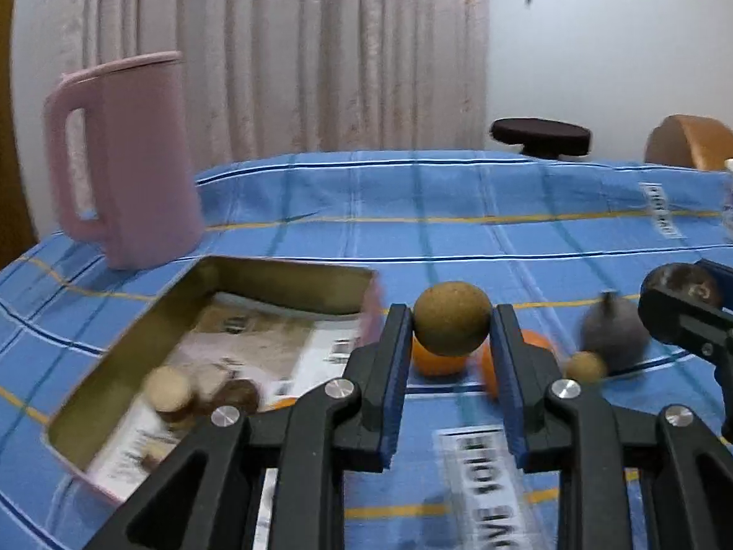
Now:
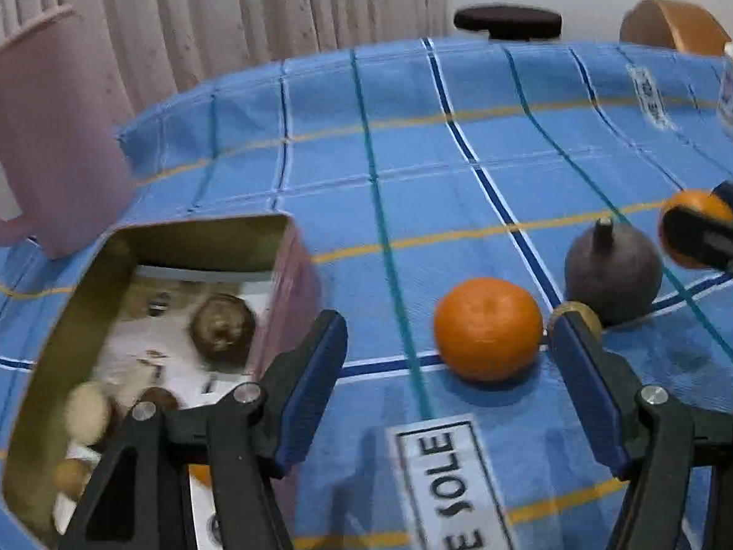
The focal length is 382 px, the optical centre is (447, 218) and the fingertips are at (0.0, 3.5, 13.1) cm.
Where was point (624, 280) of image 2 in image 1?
[620, 335]
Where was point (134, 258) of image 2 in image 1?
[218, 284]
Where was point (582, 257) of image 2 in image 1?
[591, 319]
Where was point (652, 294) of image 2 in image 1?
[641, 347]
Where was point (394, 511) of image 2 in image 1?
[435, 489]
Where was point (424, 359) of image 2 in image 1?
[469, 387]
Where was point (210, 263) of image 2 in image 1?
[288, 301]
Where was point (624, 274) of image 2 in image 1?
[620, 330]
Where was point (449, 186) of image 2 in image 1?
[489, 272]
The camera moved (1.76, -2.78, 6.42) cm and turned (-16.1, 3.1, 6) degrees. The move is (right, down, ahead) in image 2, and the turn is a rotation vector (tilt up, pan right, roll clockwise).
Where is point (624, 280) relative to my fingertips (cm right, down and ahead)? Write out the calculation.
Same point in image 1: (620, 335)
Lens distortion: too large to triangulate
Estimated depth ≈ 15.7 cm
Right of the camera ≈ 8.0 cm
Down from the camera ≈ 2.8 cm
Offset = (right, down, depth) - fingertips = (8.0, 2.8, 15.7) - (0.0, 3.5, 13.1) = (8.0, -0.7, 2.6) cm
Between the fingers? no
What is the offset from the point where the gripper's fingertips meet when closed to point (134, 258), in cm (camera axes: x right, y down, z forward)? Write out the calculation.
Same point in image 1: (218, 284)
Lens distortion: too large to triangulate
Estimated depth ≈ 19.3 cm
Right of the camera ≈ -21.2 cm
Down from the camera ≈ 2.7 cm
Offset = (right, down, depth) - fingertips = (-21.2, 2.7, 19.3) - (0.0, 3.5, 13.1) = (-21.2, -0.8, 6.2) cm
Between the fingers? no
